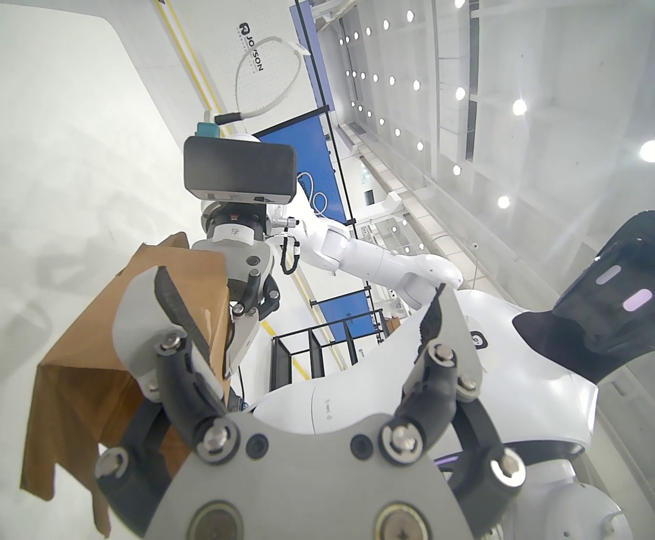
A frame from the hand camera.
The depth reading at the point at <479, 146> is 3.71 metres.
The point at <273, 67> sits 2.28 metres from the camera.
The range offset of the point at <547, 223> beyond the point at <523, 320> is 2.71 metres.
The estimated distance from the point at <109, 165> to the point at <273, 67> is 2.65 metres.
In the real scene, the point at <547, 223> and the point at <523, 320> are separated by 3.97 metres, point to point.
